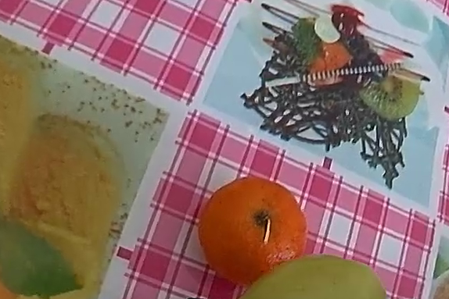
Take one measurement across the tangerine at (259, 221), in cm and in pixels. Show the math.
True size ≈ 3.6 cm
Opposite edges: (204, 253), (297, 200)
Size in pixels = √((297 - 204)² + (253 - 200)²) = 107 px
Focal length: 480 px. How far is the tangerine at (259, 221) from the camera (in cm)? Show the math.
Distance from the camera = focal length · true size / size in pixels = 480 · 3.6 / 107 = 16.1 cm
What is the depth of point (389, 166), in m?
0.218
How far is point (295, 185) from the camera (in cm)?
19.5
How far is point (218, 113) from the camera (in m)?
0.188
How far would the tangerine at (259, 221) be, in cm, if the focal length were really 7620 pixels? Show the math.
Distance from the camera = focal length · true size / size in pixels = 7620 · 3.6 / 107 = 256.4 cm
